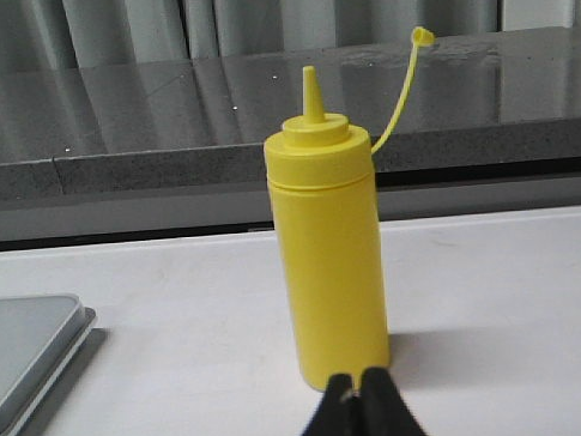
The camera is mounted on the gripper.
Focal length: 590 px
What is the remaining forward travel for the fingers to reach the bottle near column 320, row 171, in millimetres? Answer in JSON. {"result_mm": 220}
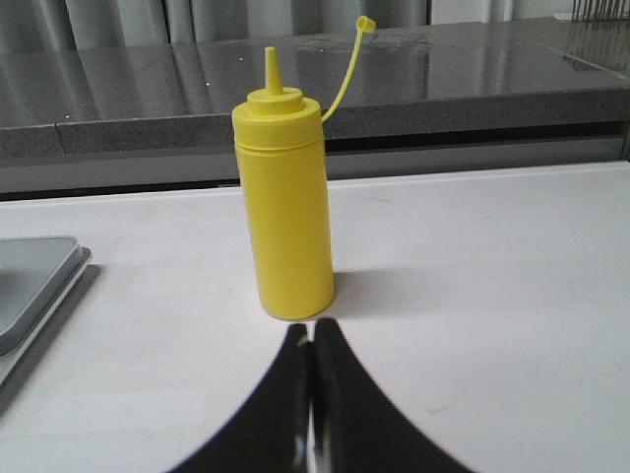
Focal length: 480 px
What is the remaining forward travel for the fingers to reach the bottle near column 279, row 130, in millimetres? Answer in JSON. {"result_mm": 222}
